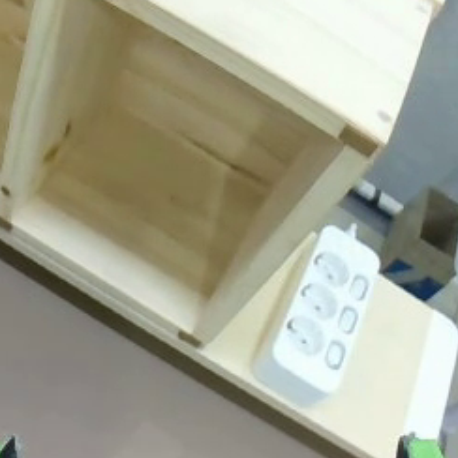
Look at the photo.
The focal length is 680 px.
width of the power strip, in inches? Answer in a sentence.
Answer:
To grasp the power strip, the gripper must open about 2.7 inches.
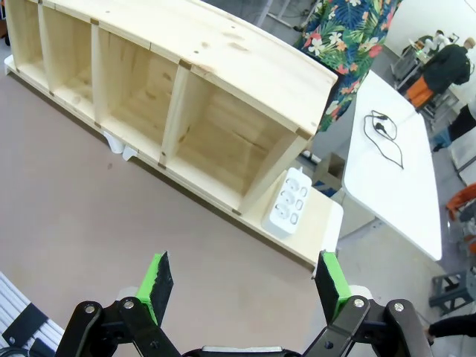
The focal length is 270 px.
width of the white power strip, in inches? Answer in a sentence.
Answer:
To grasp the white power strip, the gripper must open about 2.7 inches.
